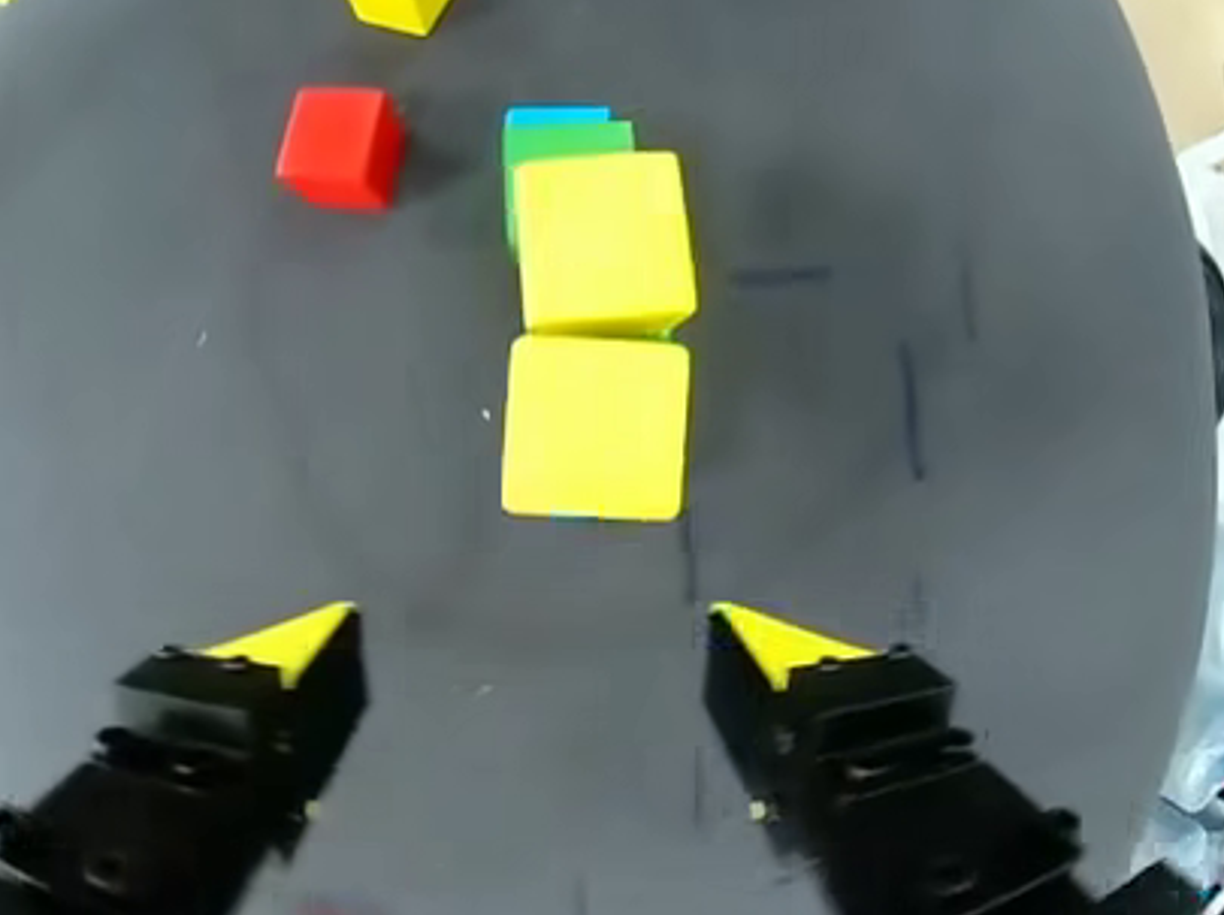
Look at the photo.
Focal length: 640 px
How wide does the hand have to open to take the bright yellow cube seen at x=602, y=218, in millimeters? I'd say 29 millimeters.
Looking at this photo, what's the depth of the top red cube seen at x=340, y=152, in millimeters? About 173 millimeters from the camera.
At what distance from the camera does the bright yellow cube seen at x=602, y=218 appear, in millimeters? Close to 109 millimeters.
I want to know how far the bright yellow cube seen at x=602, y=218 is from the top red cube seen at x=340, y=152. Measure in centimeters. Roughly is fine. It comes to 10 centimeters.
